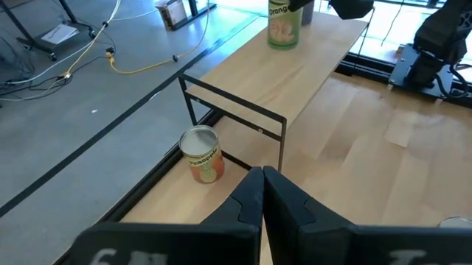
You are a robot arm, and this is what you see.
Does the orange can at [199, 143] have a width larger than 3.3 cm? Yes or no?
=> Yes.
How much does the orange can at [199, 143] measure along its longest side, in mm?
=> close to 114 mm
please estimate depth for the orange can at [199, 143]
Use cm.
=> Its depth is about 41.4 cm.
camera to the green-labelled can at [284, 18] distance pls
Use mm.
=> Roughly 460 mm.
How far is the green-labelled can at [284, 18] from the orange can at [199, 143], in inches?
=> Around 11.4 in.
